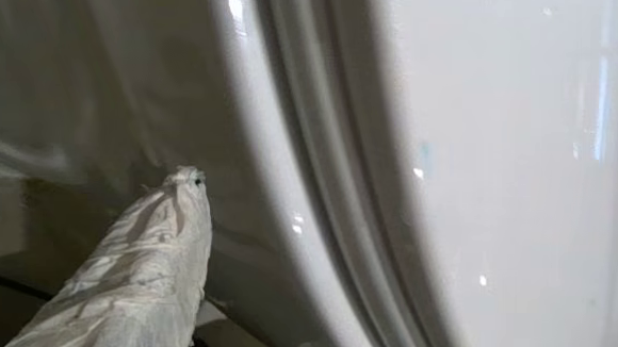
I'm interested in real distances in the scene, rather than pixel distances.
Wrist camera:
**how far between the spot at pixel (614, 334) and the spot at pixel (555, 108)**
13.0 cm

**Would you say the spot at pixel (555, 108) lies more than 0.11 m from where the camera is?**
Yes

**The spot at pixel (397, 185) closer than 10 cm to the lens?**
No

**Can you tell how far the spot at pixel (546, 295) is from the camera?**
24.0 cm

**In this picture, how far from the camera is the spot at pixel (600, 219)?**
27.7 cm

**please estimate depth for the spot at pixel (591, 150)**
26.3 cm

